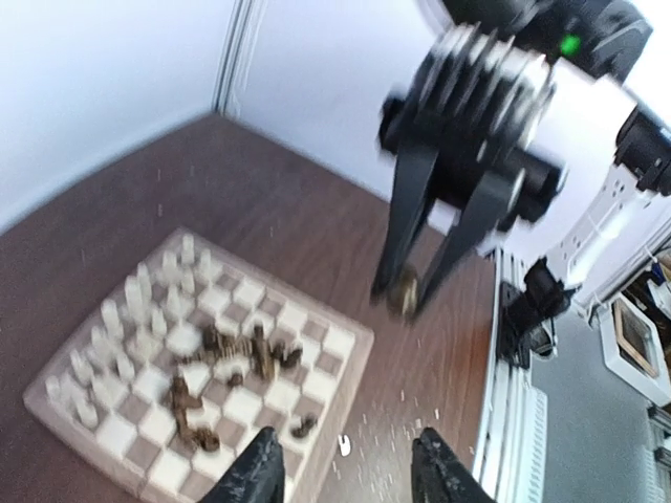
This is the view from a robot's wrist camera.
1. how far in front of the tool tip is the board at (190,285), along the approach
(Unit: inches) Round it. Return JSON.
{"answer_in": 11}
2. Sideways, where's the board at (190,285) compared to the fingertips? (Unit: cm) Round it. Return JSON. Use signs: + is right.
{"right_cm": -18}
